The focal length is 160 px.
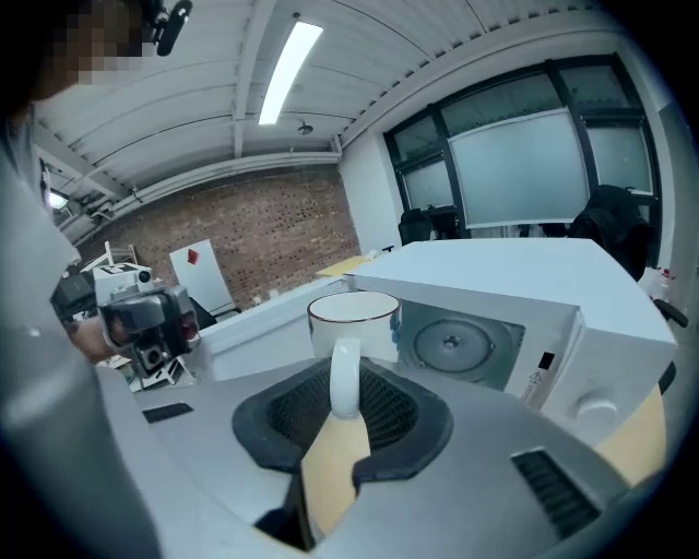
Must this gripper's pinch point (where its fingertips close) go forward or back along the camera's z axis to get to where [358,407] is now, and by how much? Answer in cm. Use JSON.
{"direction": "back", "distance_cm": 3.0}

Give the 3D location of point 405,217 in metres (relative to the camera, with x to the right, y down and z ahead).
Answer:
(0.864, -0.888, 2.309)

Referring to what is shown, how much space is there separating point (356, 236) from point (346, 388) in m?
3.660

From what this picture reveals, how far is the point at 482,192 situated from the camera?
5.581 feet

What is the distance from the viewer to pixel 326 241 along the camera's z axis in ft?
10.555

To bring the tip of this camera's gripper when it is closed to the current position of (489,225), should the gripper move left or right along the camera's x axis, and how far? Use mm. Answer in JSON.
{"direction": "right", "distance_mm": 1933}

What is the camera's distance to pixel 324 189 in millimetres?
3067

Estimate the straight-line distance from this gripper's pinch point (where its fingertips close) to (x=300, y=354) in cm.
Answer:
26.5

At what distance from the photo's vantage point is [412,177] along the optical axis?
7.929 ft

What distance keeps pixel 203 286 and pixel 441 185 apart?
3554 mm

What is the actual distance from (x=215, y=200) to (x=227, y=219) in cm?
38.7

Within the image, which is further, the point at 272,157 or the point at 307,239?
the point at 307,239

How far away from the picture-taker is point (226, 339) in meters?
0.250

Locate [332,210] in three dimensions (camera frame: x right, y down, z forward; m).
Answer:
(-0.310, -1.369, 3.217)

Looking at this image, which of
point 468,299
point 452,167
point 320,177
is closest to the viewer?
point 468,299

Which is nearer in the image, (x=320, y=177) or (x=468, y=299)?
(x=468, y=299)

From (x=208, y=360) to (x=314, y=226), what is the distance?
3.058 metres

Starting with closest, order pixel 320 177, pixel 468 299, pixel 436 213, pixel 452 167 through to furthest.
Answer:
pixel 468 299 < pixel 452 167 < pixel 436 213 < pixel 320 177

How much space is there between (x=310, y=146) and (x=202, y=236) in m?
2.562

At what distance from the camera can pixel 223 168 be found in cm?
181.0

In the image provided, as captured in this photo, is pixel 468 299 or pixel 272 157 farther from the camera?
pixel 272 157

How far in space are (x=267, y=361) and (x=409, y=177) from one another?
3.095 metres

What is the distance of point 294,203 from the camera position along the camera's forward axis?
278.9 cm

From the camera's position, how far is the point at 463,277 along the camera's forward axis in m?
0.180

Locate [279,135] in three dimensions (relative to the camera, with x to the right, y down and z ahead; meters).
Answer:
(-1.106, -2.281, 2.064)

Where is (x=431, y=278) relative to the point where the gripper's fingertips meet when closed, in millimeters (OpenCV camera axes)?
(118, -51, 97)

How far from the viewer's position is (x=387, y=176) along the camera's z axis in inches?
96.50
